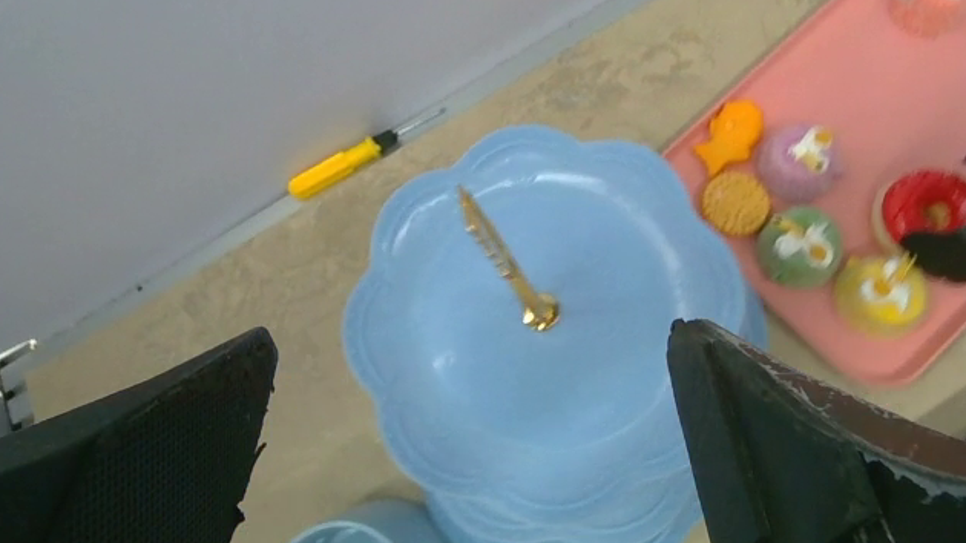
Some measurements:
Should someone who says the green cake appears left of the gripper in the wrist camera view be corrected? Yes.
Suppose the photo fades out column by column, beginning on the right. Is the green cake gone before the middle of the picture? Yes.
